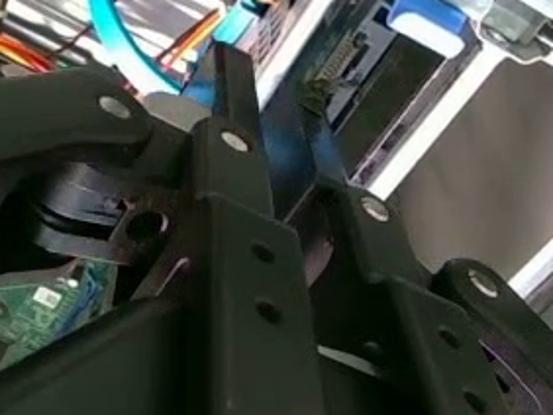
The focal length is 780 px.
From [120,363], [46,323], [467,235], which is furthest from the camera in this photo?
[46,323]

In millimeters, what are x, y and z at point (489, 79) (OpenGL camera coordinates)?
(82, 50, -308)

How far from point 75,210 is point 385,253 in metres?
0.05

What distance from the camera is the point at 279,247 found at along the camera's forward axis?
9.7cm

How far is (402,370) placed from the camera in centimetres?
9.5

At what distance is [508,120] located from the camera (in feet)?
0.92

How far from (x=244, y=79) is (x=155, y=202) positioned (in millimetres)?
43

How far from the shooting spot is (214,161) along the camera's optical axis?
0.361 ft

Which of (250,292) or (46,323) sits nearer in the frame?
(250,292)

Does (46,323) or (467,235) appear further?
(46,323)

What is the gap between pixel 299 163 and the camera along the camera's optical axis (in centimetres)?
14.9

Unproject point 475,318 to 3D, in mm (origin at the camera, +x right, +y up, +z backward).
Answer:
(29, -16, -118)

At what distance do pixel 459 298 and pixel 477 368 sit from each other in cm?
2.4

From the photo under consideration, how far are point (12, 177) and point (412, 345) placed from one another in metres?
0.05

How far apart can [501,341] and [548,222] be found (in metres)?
0.10

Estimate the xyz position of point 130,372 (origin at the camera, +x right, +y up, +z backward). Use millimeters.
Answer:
(-14, -16, -76)

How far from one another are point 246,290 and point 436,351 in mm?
25

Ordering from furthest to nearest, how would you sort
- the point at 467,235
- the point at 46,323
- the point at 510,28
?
the point at 46,323 → the point at 467,235 → the point at 510,28

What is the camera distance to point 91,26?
33.0 centimetres

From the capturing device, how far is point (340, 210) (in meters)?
0.13

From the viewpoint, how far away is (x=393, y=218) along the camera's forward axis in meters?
0.13

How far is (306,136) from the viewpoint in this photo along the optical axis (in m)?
0.16

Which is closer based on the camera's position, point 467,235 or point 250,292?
point 250,292
